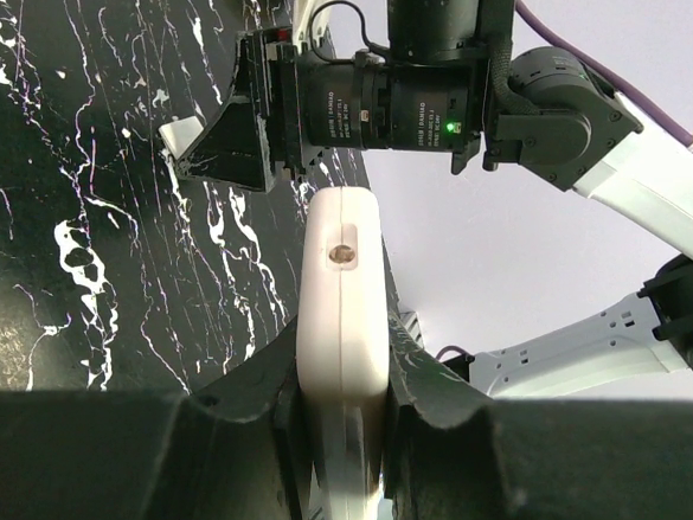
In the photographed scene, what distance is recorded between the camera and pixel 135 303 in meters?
0.288

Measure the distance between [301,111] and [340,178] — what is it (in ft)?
1.210

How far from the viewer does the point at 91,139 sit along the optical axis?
28.2 cm

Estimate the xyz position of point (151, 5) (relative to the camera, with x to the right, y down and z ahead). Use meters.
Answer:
(-0.152, -0.198, 0.357)

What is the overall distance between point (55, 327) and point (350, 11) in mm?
747

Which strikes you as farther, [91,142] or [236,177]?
[236,177]

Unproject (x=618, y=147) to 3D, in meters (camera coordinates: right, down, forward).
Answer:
(0.165, -0.068, 0.275)

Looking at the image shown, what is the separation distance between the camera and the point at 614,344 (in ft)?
1.367

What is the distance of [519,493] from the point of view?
0.031 metres

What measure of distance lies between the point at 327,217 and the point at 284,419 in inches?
1.84

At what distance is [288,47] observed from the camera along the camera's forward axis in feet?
0.892

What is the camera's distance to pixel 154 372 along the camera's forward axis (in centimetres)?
29.0

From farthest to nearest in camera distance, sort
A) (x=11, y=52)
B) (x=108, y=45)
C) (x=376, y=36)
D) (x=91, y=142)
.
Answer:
(x=376, y=36), (x=108, y=45), (x=91, y=142), (x=11, y=52)

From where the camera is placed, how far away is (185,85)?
37.6cm

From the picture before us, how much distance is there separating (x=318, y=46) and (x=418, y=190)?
534 millimetres

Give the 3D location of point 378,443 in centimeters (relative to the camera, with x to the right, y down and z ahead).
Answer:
(0.6, 3.6, 9.2)

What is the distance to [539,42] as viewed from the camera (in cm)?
71.3

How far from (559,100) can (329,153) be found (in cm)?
41.3

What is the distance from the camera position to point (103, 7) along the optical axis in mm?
311

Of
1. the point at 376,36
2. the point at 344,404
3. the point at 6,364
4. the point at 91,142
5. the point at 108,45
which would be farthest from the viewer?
the point at 376,36

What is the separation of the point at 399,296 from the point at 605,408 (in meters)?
0.850

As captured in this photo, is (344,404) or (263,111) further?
(263,111)

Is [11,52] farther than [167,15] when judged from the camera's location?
No
